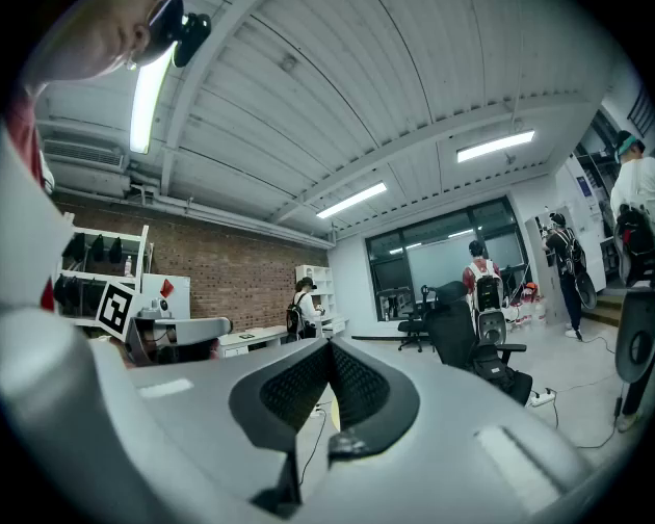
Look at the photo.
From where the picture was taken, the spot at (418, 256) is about 330 cm away.
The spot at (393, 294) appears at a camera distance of 356 cm.
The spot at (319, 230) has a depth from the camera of 404 cm.
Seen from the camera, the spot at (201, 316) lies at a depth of 186 cm.
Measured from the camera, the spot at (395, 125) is 132 cm away.
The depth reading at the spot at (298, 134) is 141 cm.
